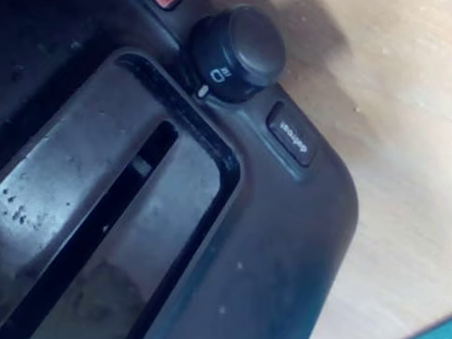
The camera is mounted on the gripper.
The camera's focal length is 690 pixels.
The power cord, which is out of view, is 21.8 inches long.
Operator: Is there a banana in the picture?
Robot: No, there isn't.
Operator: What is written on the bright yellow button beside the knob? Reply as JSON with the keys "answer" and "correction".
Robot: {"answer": "defrost", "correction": "The button is dark, not bright yellow."}
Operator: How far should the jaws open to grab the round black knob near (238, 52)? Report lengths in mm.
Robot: 38
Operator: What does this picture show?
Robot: It shows a close-up of part of a dark toaster with a slot, a control knob and a labelled button, resting on a pale, wood-like surface.
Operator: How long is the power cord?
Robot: 21.8 inches
